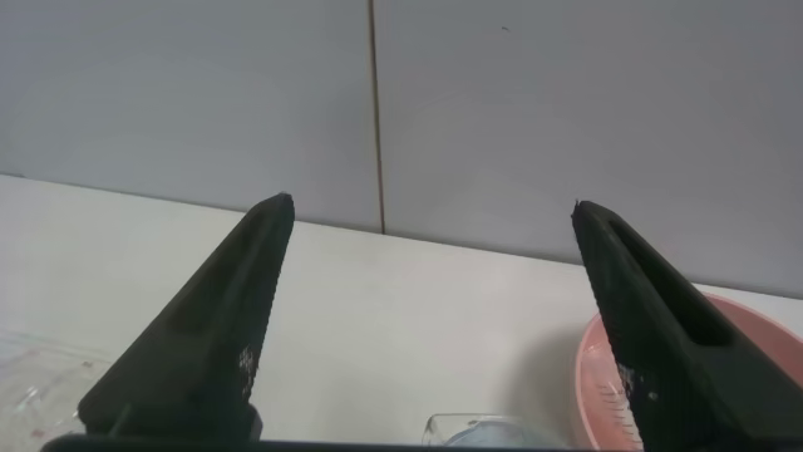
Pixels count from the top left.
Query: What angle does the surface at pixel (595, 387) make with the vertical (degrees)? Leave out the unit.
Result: 73
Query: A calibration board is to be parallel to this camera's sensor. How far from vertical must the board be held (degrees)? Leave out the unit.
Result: 49
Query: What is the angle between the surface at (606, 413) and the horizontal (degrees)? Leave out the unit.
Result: 31
